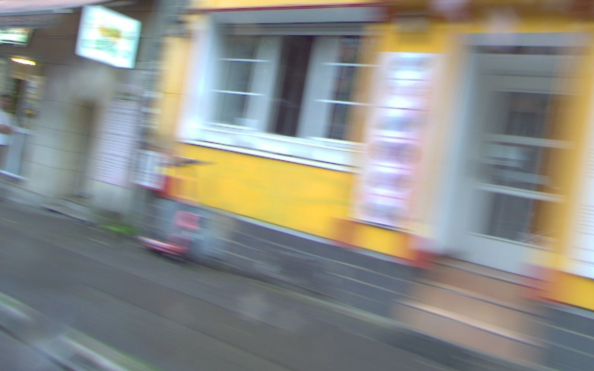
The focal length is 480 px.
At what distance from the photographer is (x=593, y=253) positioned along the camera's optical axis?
368 cm

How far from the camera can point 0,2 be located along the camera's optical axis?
31.3 ft

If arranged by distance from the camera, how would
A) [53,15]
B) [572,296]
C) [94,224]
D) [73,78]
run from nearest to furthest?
[572,296] → [53,15] → [94,224] → [73,78]

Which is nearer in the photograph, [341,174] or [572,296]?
[572,296]

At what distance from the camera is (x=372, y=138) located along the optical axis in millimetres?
4924

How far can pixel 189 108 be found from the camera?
6576 mm

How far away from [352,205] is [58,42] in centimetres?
650

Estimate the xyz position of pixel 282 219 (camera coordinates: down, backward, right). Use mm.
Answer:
(372, -5487, -154)

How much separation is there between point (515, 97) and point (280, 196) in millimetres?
2889

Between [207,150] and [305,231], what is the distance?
1795 mm

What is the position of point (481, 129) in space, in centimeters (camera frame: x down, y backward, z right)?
(-63, -554, 217)

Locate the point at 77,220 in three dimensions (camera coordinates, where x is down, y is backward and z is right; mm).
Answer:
(528, -7904, -3438)

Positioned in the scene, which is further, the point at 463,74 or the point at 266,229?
the point at 266,229

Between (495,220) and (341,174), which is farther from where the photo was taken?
(495,220)

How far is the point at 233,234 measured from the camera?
587 cm

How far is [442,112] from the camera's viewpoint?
4.44 metres

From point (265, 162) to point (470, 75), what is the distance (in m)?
2.45

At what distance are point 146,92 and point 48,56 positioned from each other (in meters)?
2.98

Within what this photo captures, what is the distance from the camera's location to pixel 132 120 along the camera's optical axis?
7.29 metres

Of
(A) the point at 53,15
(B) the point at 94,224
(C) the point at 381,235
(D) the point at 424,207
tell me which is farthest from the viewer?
(B) the point at 94,224

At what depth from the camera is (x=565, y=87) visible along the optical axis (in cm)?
504

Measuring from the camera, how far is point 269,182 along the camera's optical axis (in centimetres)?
564

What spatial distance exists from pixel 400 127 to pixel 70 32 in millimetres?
6462
